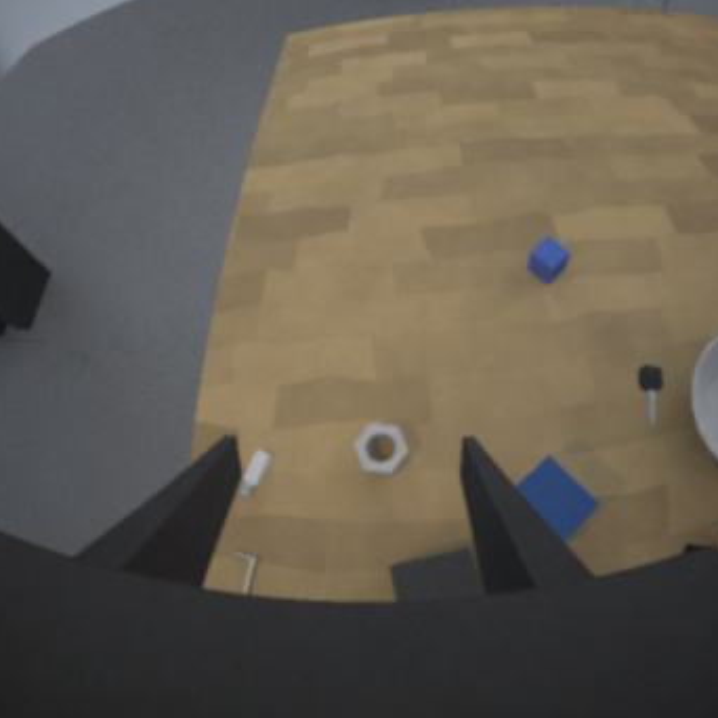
So how far away from us is the cube @ <557, 498> in this picture (centimeters)? Tell me briefly.

28.9 centimeters.

Tell me the distance from the viewpoint to the hex key @ <250, 569>. (Unit: centimeters) Tell me briefly.

35.5 centimeters, roughly.

I want to know how far the hex key @ <250, 569> is from the block @ <435, 576>. (Unit: centimeters) Tell me briefly.

15.9 centimeters

How far is the plug @ <255, 471> from me, looking through this camera (centimeters)? Tell me briefly.

Maybe 38.5 centimeters.

